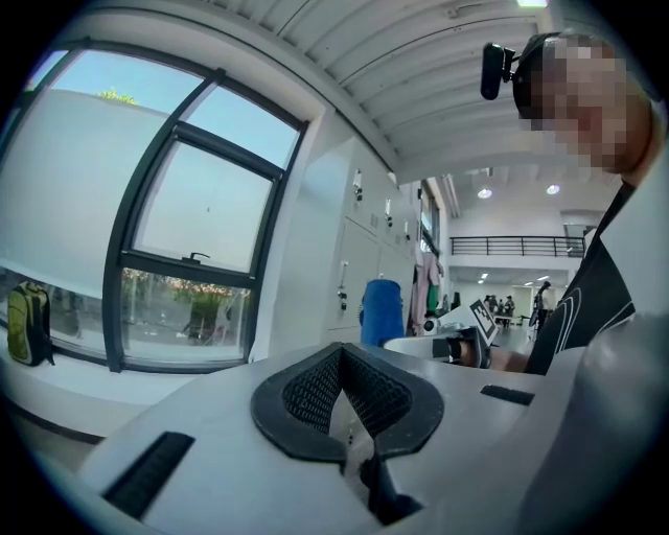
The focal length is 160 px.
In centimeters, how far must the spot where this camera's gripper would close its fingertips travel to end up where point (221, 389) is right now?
8.5

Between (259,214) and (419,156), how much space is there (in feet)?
6.430

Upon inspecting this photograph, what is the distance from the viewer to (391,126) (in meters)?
1.348

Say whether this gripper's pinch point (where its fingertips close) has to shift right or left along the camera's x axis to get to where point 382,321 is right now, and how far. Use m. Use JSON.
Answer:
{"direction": "right", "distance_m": 0.035}

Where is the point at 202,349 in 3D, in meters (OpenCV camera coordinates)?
(-0.979, 0.592, 0.850)

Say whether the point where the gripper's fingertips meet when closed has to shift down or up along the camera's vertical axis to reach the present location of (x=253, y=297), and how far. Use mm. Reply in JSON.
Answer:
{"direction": "down", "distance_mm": 158}

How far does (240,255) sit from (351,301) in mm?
829

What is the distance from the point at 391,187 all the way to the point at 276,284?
2.964ft

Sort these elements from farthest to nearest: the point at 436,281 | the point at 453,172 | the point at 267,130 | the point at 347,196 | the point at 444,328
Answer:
the point at 436,281 → the point at 453,172 → the point at 267,130 → the point at 347,196 → the point at 444,328

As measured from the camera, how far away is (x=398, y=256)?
93.9 centimetres

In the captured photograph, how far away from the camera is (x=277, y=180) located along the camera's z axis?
1071 millimetres

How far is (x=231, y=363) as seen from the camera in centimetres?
93.1

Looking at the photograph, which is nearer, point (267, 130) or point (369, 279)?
point (369, 279)

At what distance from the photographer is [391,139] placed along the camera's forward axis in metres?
1.517

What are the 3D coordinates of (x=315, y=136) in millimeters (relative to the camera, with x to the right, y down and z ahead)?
(-173, -976, 970)

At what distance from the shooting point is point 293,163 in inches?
43.91

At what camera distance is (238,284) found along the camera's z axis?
3.117 feet

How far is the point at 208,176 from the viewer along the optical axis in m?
0.769

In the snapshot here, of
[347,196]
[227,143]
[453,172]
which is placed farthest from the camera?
[453,172]

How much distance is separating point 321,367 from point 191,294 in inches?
48.09

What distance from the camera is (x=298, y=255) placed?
0.747 meters

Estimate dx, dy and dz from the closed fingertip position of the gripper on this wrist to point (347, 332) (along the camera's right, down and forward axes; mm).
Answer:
(30, 220, 518)

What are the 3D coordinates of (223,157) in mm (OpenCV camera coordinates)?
(-780, -748, 799)

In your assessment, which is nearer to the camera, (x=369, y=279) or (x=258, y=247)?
(x=369, y=279)

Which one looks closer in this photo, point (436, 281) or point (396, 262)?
point (396, 262)

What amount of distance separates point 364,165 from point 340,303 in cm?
66.2

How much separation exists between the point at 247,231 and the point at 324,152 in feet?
2.682
